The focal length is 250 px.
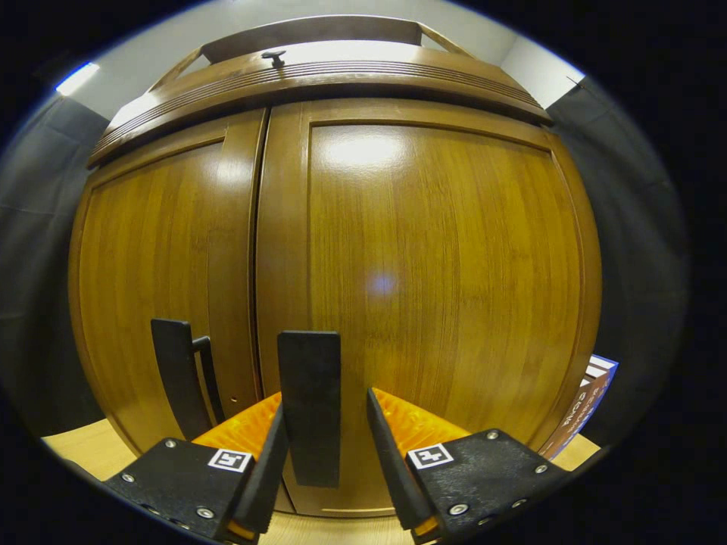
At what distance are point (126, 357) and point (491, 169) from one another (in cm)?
37.1

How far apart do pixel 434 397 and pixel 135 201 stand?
0.317m

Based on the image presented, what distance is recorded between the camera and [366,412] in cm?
13.7

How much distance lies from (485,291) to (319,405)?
125 mm

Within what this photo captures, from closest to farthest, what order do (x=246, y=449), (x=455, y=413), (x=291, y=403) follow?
(x=246, y=449) → (x=291, y=403) → (x=455, y=413)

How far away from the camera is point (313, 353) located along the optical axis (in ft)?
0.358

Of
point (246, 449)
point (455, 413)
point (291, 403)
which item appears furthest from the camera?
point (455, 413)

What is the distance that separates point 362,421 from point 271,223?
0.163 metres

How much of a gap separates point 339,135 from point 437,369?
19.4cm

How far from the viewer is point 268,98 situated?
145 millimetres

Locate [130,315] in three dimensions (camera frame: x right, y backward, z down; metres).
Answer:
(-0.206, -0.137, 0.043)

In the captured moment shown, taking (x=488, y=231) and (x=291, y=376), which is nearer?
(x=291, y=376)

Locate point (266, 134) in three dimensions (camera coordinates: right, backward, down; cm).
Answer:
(-6.9, -14.9, -12.5)

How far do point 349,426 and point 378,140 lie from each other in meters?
0.228

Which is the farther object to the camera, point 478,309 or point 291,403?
point 478,309

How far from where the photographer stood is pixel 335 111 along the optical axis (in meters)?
0.151

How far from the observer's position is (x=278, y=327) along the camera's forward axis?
0.140m

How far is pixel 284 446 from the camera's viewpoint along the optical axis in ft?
0.289

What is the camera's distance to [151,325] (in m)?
0.101

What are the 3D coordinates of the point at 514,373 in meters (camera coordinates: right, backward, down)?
(0.117, -0.140, 0.082)

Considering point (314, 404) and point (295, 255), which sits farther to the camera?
point (295, 255)

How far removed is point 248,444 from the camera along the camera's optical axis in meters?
0.068

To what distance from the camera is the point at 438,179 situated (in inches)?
5.83
